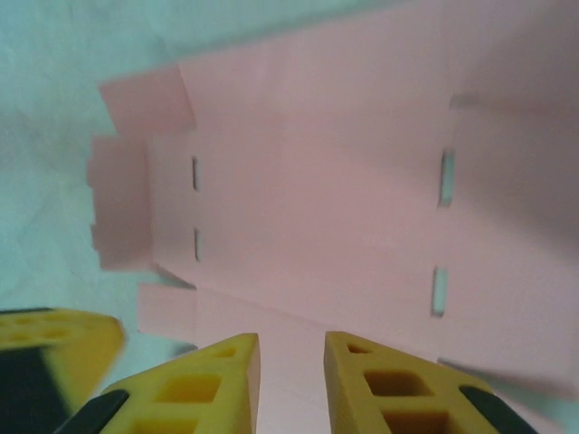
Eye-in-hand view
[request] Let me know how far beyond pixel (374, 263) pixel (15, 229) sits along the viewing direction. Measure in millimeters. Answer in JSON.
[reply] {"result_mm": 262}
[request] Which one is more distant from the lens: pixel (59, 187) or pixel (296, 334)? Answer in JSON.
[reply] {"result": "pixel (59, 187)"}
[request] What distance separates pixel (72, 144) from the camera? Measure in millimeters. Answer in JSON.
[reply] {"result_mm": 318}
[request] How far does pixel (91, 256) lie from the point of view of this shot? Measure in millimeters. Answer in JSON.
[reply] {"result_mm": 316}
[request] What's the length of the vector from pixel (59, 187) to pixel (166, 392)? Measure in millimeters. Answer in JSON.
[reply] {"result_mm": 344}
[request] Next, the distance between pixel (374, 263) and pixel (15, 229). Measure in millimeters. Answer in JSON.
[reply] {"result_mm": 448}
